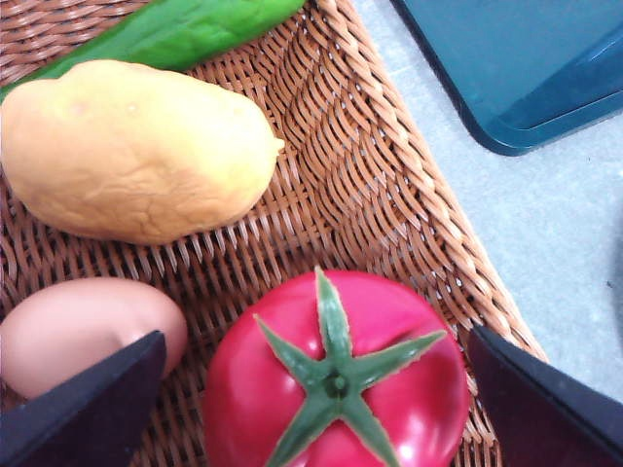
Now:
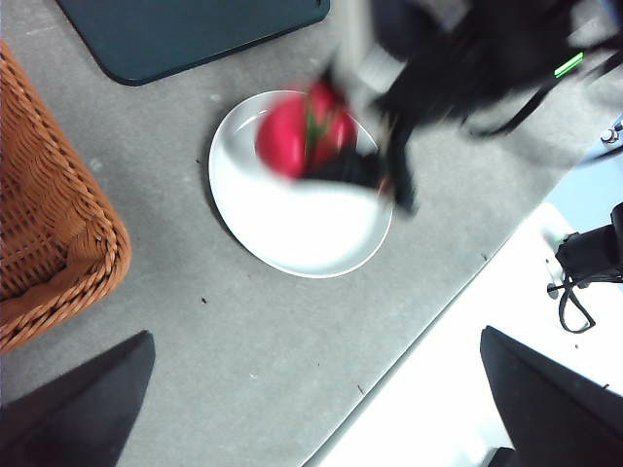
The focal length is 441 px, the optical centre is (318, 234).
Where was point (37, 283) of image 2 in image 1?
out of view
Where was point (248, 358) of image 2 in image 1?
out of view
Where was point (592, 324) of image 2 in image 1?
out of view
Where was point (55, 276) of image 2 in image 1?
out of view
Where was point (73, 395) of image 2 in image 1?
on the gripper
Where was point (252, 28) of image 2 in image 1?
out of view
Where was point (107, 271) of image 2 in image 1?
out of view
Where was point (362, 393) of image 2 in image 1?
out of view
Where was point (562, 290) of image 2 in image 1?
out of view
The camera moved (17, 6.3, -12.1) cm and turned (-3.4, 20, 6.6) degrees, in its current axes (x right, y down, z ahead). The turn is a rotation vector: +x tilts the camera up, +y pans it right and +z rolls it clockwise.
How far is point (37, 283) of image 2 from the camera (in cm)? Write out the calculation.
Same point in image 1: out of view, so can't triangulate
Depth by eye: about 30.6 cm
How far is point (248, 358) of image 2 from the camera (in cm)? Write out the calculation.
Same point in image 1: out of view, so can't triangulate
Depth by eye: about 36.1 cm
